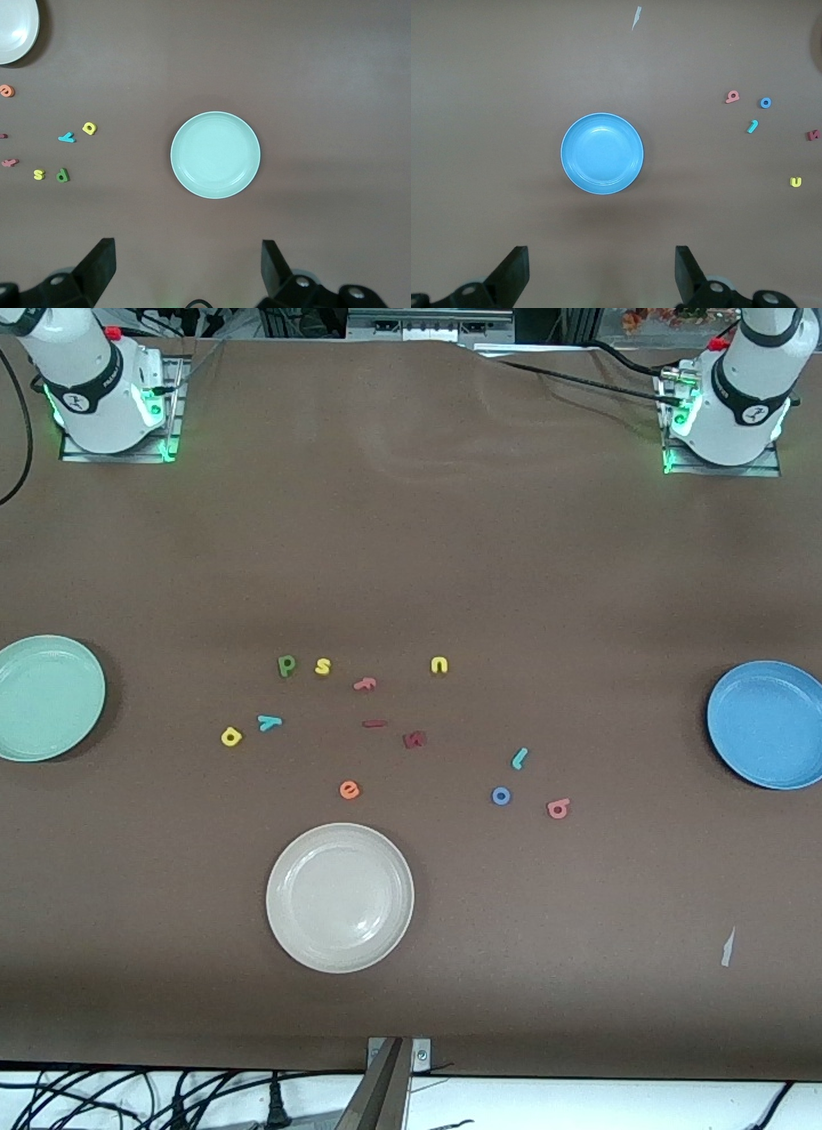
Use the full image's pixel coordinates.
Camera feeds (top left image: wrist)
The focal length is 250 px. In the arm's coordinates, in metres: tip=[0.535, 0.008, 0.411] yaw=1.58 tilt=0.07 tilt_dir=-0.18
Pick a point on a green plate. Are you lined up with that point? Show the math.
Green plate: at (215, 154)
Spot straight below the gripper: (202, 147)
Offset right in the picture ≈ 0.028 m
Offset up in the picture ≈ -0.016 m
Picture right, in the arm's axes = (cos(yaw), sin(yaw)) = (cos(1.58), sin(1.58)) = (-0.009, 1.000)
Picture up, in the arm's axes = (-sin(yaw), cos(yaw)) = (-1.000, -0.009)
Move = offset right · picture right + offset up · picture up = 0.028 · (-0.009, 1.000) + (-0.016) · (-1.000, -0.009) = (0.016, 0.028) m
New position = tip + move = (0.535, 0.008) + (0.016, 0.028) = (0.551, 0.036) m
Length of the move = √(0.016² + 0.028²) = 0.032 m
Lined up (within 0.02 m)? 0.032 ≥ 0.02, so no
